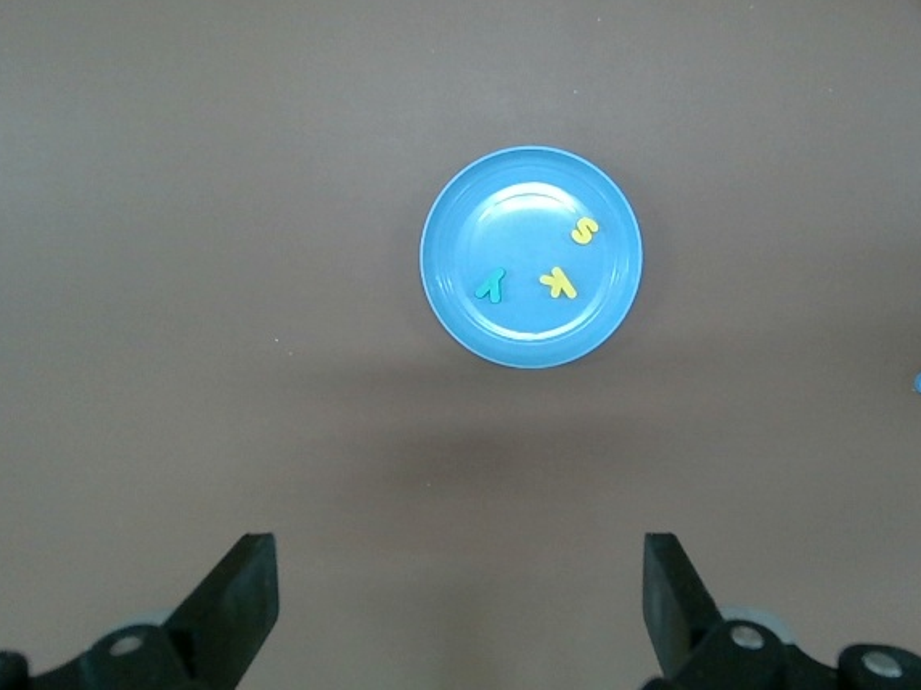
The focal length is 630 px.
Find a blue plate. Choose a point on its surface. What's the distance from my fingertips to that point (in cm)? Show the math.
Where the fingertips would meet: pixel (462, 546), depth ≈ 16.4 cm
Blue plate: pixel (531, 238), depth ≈ 56.9 cm
Ahead = object depth - fingertip depth = 56.9 - 16.4 = 40.5 cm
Right of the fingertips ≈ 3.7 cm
Down from the fingertips ≈ -12.8 cm
Straight-line distance = sqrt(ahead^2 + right^2 + down^2) = sqrt(40.5^2 + 3.7^2 + (-12.8)^2) = 42.6 cm
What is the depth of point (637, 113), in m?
0.560
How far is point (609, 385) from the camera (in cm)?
59.3
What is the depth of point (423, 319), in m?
0.585
